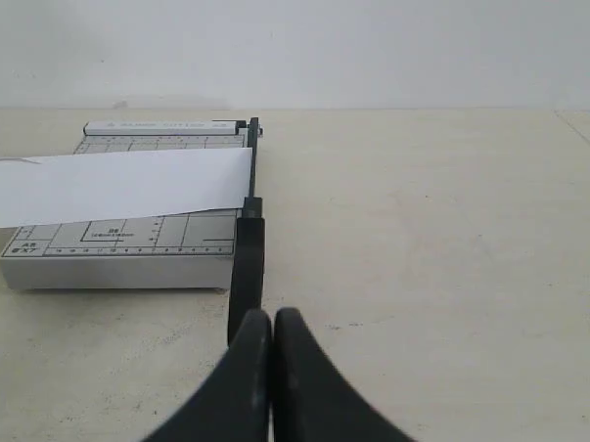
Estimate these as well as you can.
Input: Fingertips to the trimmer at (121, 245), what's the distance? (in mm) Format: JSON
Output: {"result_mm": 262}
